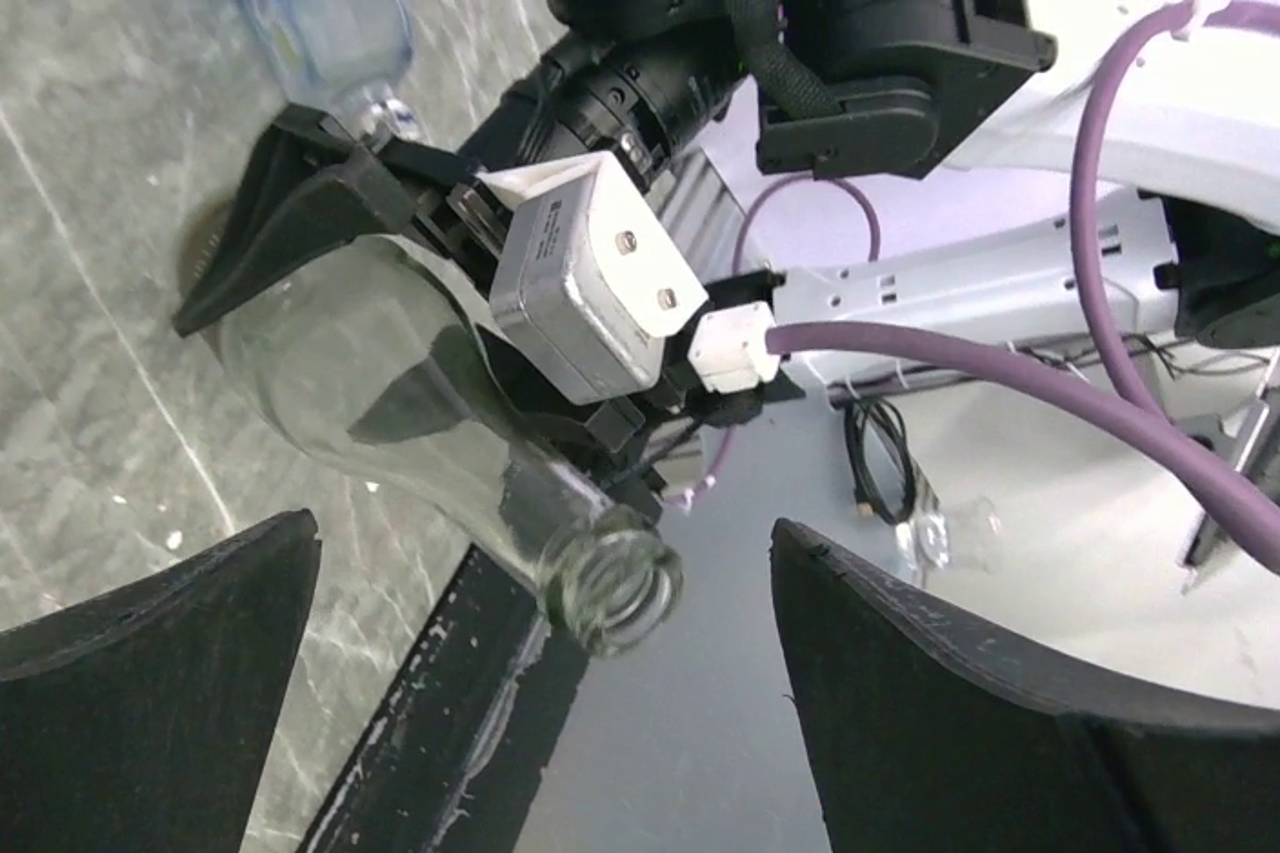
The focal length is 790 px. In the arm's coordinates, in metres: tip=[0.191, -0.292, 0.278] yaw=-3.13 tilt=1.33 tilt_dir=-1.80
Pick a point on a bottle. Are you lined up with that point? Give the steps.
Bottle: at (375, 304)
Spot straight below the gripper: (113, 628)
Offset right in the image ≈ 0.006 m
Offset up in the image ≈ 0.085 m
Image right, in the arm's axes = (cos(yaw), sin(yaw)) = (cos(-3.13), sin(-3.13)) = (-1.000, -0.012)
Image up, in the arm's axes = (-sin(yaw), cos(yaw)) = (0.012, -1.000)
Move = offset right * image right + offset up * image up = 0.006 * (-1.000, -0.012) + 0.085 * (0.012, -1.000) = (-0.005, -0.085) m
Goal = tip + move = (0.191, -0.292) + (-0.005, -0.085) = (0.186, -0.377) m
Distance to move = sqrt((-0.005)^2 + (-0.085)^2) = 0.085 m
Lined up (within 0.02 m)? 0.085 >= 0.02, so no
